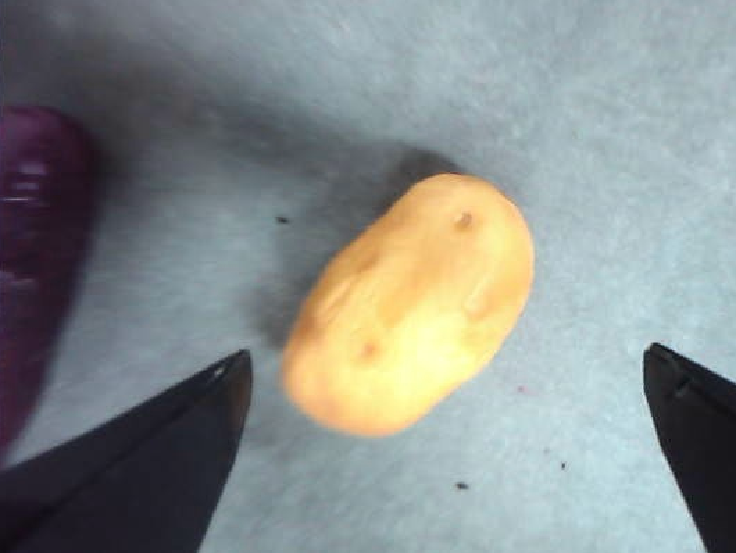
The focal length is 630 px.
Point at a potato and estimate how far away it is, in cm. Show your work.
Position in the image: (411, 300)
Opposite edges: (302, 410), (518, 211)
Span in the image = √((518 - 302)² + (410 - 211)²) = 294 px
Real span ≈ 9.5 cm
Depth = focal length × real span / span in the image = 630 × 9.5 / 294 = 20.4 cm
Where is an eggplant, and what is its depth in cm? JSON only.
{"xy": [29, 239], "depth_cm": 20.5}
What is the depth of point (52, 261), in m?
0.211
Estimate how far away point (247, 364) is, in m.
0.129
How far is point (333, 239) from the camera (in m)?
0.242
